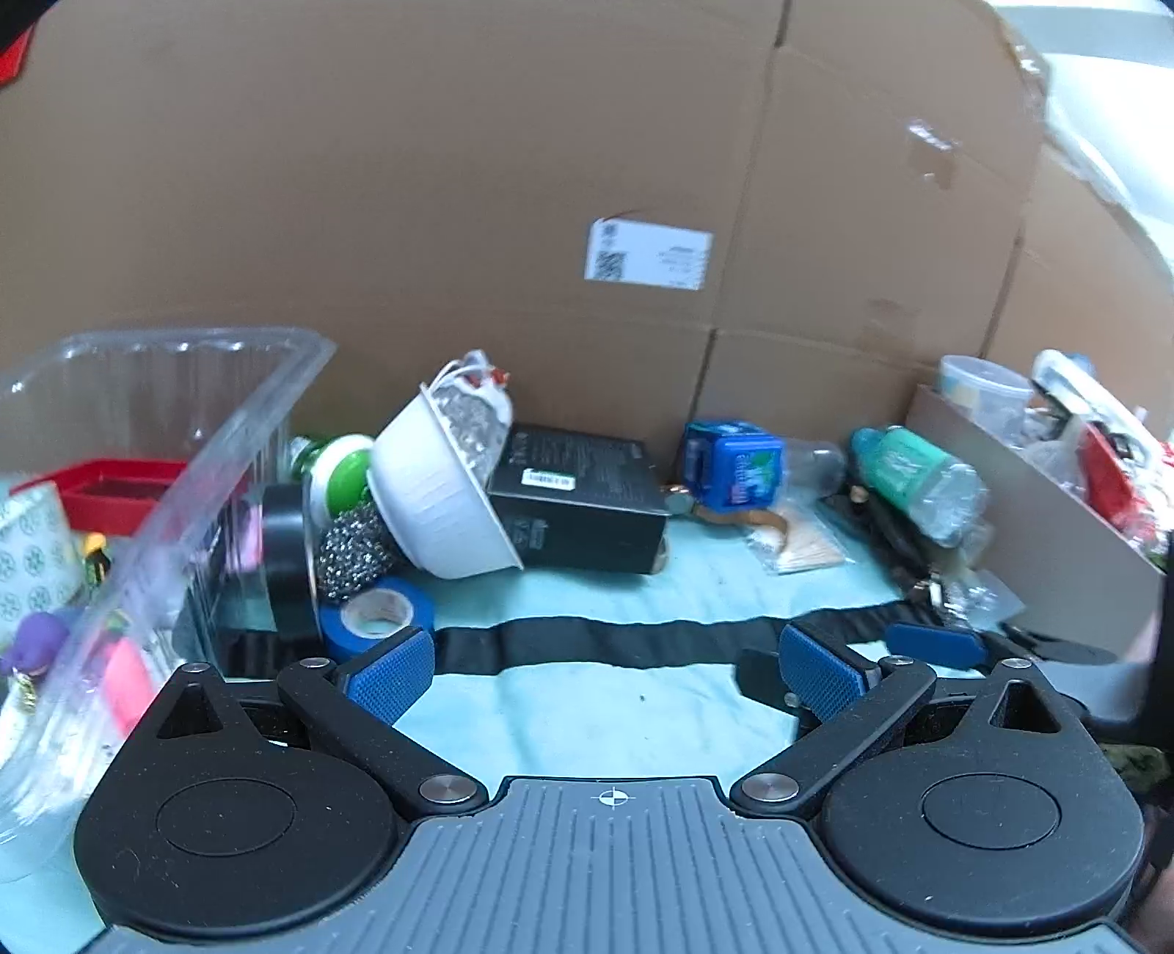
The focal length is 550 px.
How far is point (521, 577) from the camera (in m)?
0.310
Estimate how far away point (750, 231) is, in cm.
34.0
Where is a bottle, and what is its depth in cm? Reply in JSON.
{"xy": [939, 492], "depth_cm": 33.9}
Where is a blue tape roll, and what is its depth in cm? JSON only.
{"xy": [373, 614], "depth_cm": 24.4}
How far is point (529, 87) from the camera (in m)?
0.254
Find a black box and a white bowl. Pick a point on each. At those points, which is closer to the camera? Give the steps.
Black box: pixel (572, 498), depth ≈ 30.1 cm
White bowl: pixel (442, 521), depth ≈ 25.3 cm
Compare the depths: 25.3 < 30.1
Closer to the camera: white bowl
